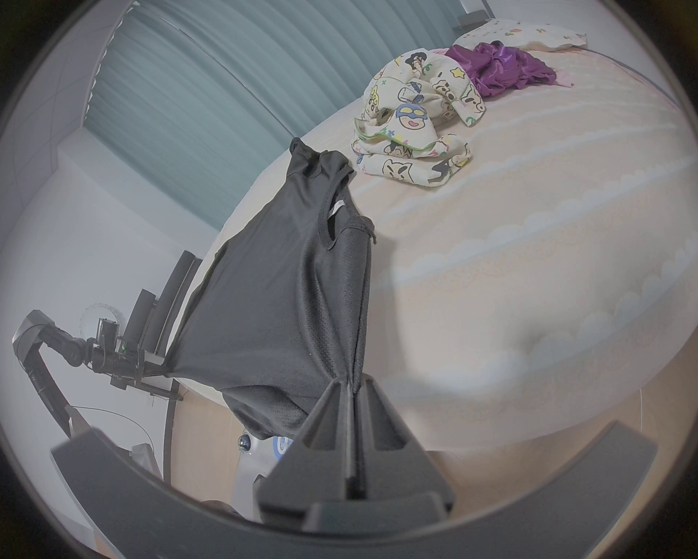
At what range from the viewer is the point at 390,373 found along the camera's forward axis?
0.347 ft

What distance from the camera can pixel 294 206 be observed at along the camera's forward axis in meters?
0.29

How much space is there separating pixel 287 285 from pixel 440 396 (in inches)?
6.27

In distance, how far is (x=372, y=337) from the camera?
0.408 ft

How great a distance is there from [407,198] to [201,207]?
8.661 feet

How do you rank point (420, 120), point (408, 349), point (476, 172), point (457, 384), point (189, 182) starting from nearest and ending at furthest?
point (457, 384) < point (408, 349) < point (476, 172) < point (420, 120) < point (189, 182)

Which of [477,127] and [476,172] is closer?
[476,172]

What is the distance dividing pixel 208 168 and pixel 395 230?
226.4 centimetres

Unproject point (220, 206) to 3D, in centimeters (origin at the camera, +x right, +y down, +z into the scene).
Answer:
(-153.1, -87.6, 189.6)

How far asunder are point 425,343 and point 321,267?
0.10m

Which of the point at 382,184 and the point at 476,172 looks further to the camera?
the point at 382,184

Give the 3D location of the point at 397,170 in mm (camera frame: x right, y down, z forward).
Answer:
(53, -117, 180)

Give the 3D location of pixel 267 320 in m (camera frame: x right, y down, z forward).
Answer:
(-0.081, 0.040, 0.177)

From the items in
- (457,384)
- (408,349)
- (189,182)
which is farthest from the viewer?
(189,182)

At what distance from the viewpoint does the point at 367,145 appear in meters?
0.21

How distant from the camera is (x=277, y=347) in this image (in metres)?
0.15

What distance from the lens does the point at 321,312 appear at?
129mm

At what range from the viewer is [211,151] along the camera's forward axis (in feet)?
4.39

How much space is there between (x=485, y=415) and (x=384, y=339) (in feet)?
0.24

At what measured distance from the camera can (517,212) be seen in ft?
0.33

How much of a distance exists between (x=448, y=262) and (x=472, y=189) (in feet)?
0.25

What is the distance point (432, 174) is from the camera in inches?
6.05

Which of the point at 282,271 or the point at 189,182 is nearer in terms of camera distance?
the point at 282,271
